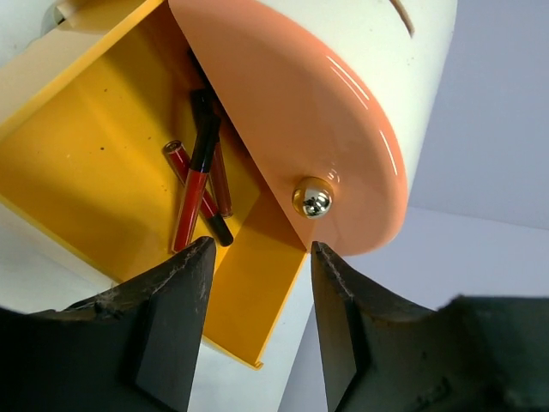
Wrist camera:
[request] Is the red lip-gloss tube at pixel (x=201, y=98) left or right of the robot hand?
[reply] left
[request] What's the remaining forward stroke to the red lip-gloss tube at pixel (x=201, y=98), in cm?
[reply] 13.1
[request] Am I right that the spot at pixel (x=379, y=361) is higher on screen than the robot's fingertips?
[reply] no
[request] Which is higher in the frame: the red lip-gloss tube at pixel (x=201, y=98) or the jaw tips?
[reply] the red lip-gloss tube at pixel (x=201, y=98)
